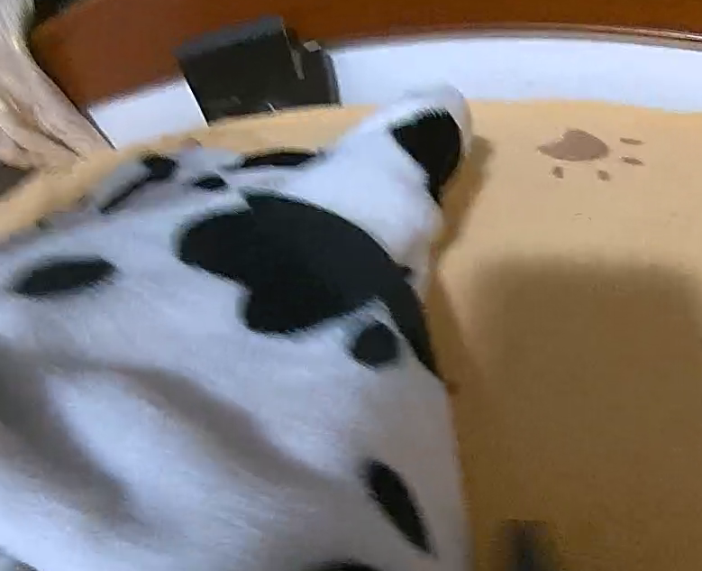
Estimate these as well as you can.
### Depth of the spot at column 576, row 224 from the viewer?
0.218 metres

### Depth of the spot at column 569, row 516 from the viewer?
0.122 metres

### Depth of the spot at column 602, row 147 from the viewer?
0.273 metres

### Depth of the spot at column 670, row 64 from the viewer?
0.305 metres

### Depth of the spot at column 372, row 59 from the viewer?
0.404 metres

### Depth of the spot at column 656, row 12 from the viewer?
0.286 metres

